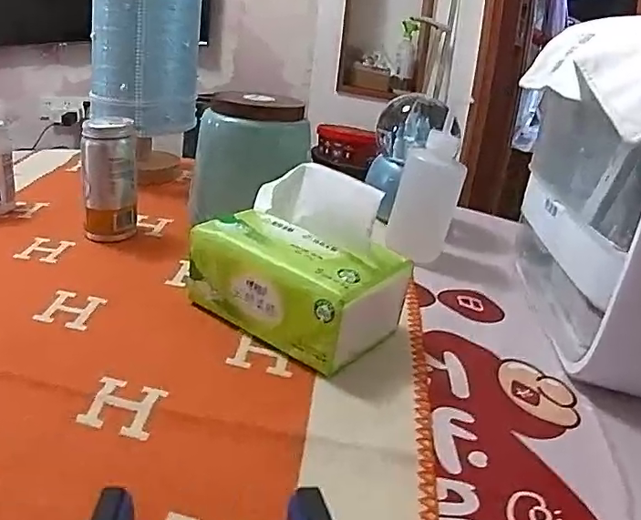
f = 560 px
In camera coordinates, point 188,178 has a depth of 27.2 inches.
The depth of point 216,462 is 10.8 inches.
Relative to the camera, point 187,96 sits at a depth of 25.3 inches.
